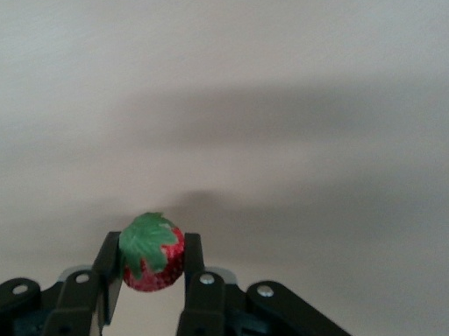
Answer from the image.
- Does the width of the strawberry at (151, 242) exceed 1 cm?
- yep
